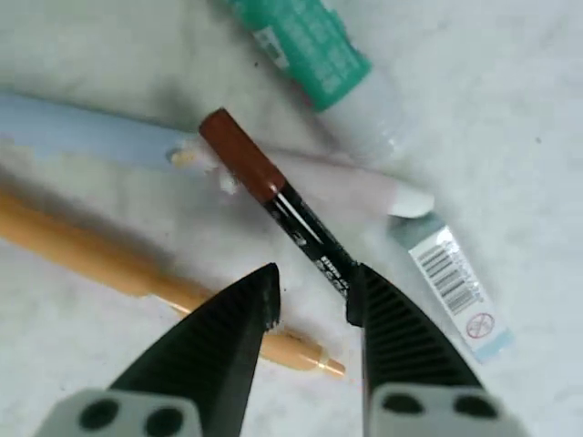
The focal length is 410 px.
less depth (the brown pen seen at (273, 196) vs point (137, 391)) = Point (137, 391)
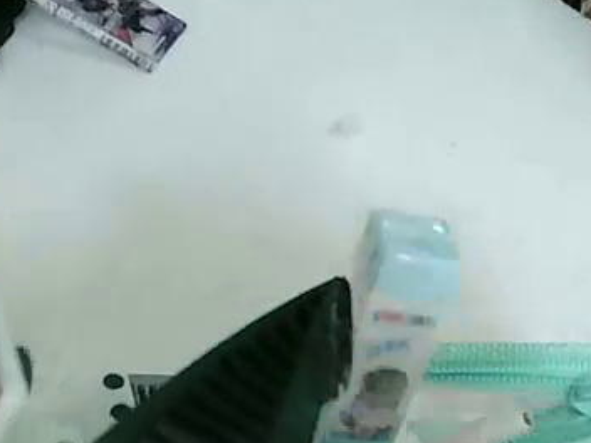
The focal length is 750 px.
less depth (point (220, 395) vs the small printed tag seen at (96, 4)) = Point (220, 395)
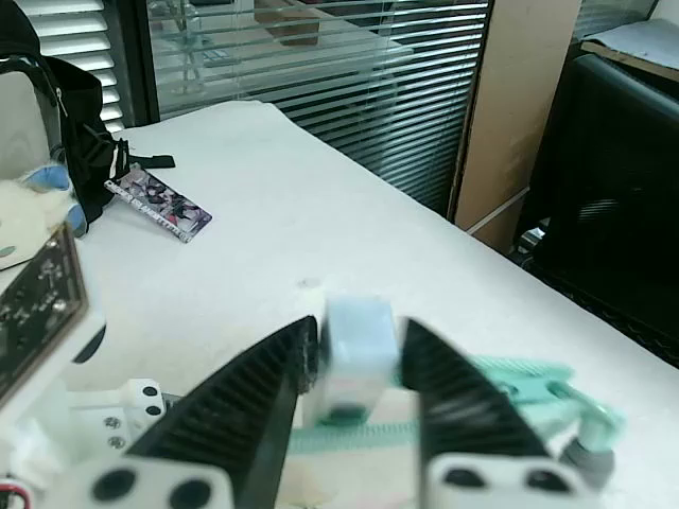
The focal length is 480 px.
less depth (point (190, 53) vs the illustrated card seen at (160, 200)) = The illustrated card seen at (160, 200)
